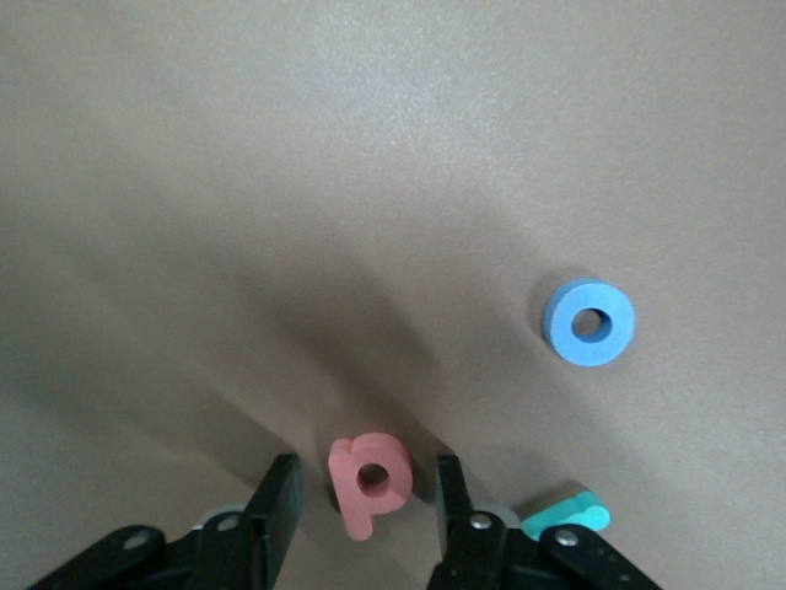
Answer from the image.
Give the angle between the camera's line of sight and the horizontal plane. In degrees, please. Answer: ~77 degrees
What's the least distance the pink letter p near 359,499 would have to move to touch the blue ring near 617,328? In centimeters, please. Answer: ~5.5 cm
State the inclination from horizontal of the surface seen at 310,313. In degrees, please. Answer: ~0 degrees
